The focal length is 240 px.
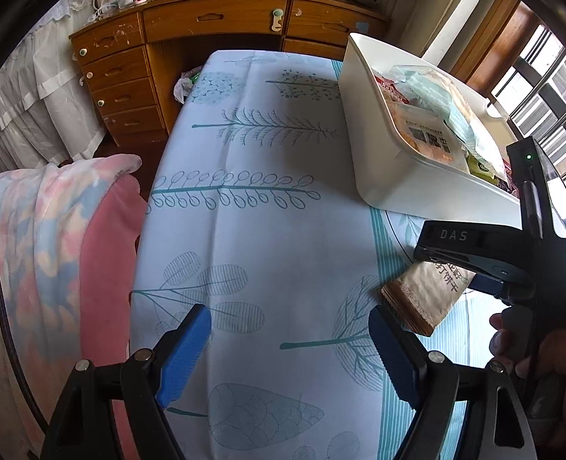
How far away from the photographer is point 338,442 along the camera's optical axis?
0.124m

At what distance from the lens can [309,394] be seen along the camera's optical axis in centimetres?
14.1

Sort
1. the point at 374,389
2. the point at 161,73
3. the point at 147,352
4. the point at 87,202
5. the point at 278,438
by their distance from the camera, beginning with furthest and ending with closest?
the point at 161,73
the point at 87,202
the point at 374,389
the point at 278,438
the point at 147,352

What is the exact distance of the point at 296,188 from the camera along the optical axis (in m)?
0.207

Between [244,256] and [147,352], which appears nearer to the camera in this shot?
[147,352]

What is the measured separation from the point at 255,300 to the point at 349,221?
10.5 centimetres

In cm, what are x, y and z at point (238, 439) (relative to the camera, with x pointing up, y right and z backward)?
(-15.3, -3.4, -12.0)

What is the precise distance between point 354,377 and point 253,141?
231 millimetres

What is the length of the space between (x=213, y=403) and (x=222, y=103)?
296 mm

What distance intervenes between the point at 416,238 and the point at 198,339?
0.209m

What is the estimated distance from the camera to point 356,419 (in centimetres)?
13.4

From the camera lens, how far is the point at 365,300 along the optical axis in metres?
0.175

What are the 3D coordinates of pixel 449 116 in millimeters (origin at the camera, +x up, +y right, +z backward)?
(112, 159, -165)

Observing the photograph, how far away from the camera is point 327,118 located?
0.255 meters

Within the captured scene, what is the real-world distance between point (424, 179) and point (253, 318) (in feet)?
0.535

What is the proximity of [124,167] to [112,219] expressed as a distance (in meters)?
0.112

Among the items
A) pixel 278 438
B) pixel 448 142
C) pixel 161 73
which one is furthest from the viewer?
pixel 161 73

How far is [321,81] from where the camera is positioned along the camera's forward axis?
289 millimetres

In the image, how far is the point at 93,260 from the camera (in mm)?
295

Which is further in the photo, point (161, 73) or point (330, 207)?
point (161, 73)

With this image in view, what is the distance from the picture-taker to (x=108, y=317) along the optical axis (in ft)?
0.976

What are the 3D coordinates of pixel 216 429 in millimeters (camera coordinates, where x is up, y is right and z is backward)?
(-144, -50, -121)
